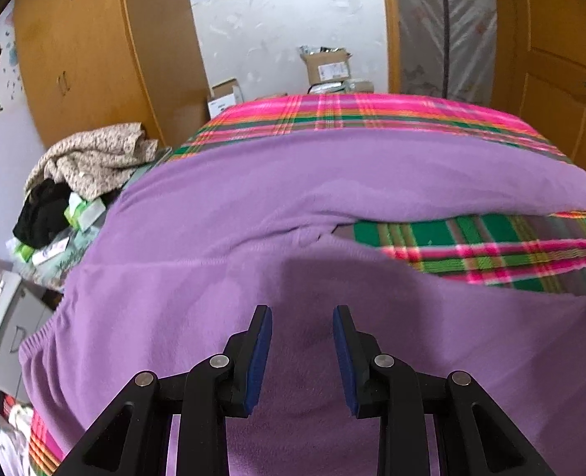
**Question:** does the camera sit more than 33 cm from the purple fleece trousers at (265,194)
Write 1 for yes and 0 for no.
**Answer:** 0

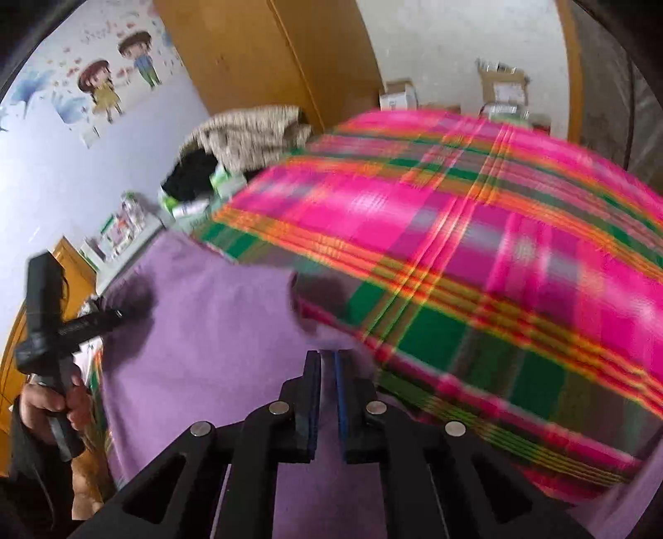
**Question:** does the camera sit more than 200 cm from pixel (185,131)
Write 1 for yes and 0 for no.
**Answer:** 0

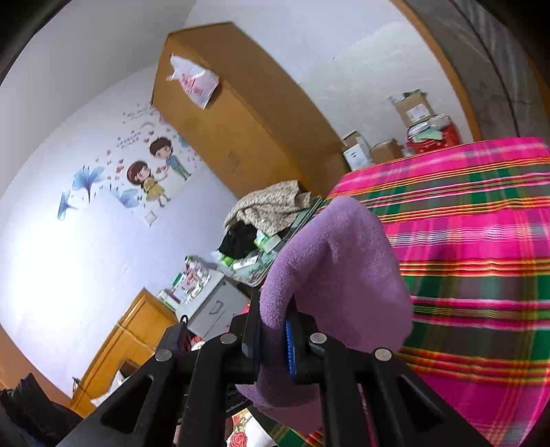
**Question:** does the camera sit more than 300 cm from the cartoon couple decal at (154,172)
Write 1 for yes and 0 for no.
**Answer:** 0

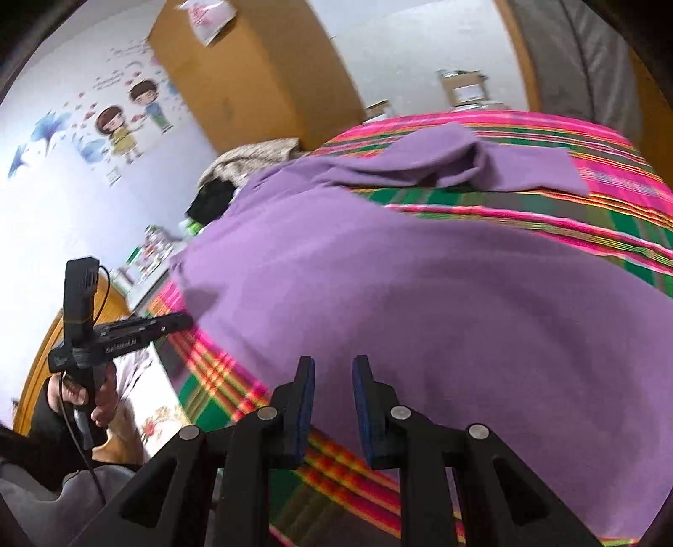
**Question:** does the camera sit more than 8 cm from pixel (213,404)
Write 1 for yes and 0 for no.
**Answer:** 1

